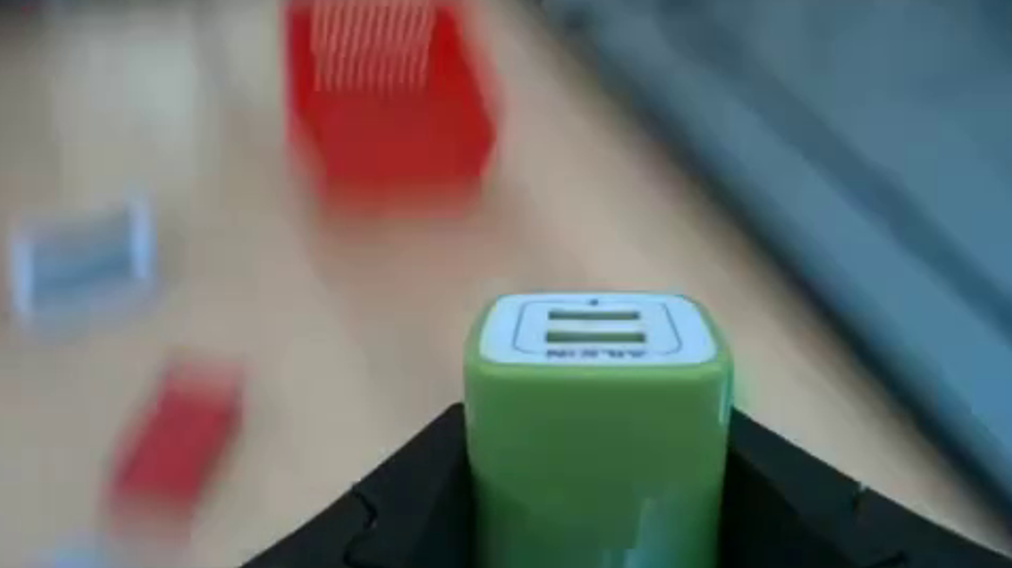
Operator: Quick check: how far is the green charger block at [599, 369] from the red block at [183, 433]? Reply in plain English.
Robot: Best guess: 11.9 inches.
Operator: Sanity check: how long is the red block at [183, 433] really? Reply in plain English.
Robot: I'd say 3.2 inches.
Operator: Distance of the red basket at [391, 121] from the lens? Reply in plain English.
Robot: The red basket at [391, 121] sits about 18.9 inches away.
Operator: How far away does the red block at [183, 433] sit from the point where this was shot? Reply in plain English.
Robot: Its depth is about 12.7 inches.
